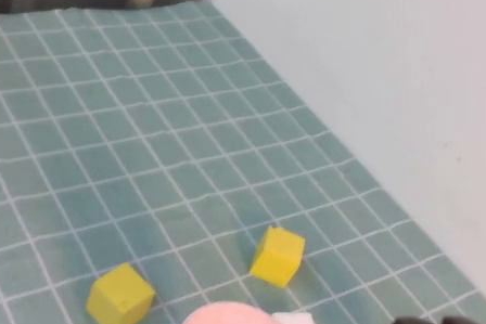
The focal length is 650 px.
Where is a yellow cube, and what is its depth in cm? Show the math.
Position in the image: (119, 299)
Edge pixels: (97, 320), (141, 278)
Size in the image = sqrt((141 - 97)^2 + (320 - 278)^2) = 61 px
Actual size ≈ 4.5 cm
Depth = focal length * actual size / size in the image = 650 * 4.5 / 61 = 48.0 cm
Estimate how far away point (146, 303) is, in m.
0.489
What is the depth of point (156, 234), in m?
0.566
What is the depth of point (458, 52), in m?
0.595
